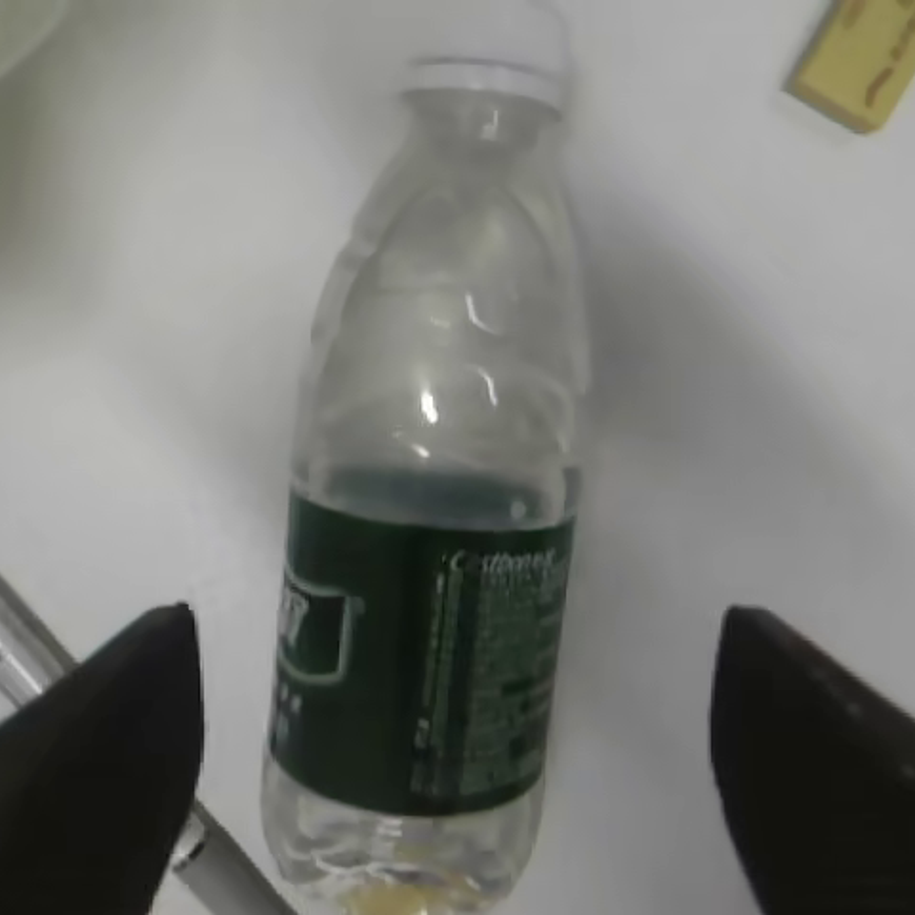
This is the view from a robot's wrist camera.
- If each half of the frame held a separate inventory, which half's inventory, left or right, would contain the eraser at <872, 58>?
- right
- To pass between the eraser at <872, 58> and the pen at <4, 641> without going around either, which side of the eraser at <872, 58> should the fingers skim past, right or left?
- left
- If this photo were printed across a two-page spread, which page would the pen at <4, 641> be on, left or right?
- left
